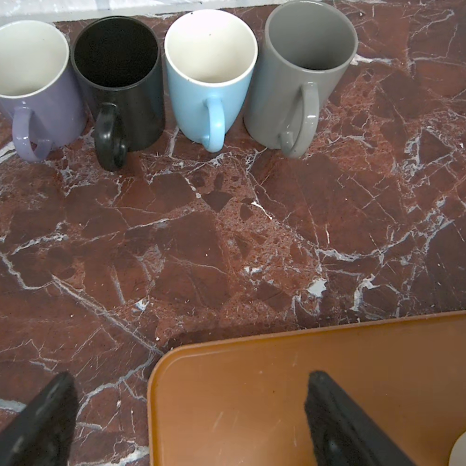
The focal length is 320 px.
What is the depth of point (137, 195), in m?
0.339
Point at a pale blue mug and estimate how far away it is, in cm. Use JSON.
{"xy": [210, 41], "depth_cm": 31.1}
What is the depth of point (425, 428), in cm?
27.0
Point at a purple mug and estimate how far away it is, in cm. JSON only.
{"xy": [23, 73], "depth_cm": 33.1}
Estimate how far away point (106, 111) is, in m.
0.279
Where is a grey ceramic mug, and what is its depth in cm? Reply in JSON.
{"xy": [310, 43], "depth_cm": 30.6}
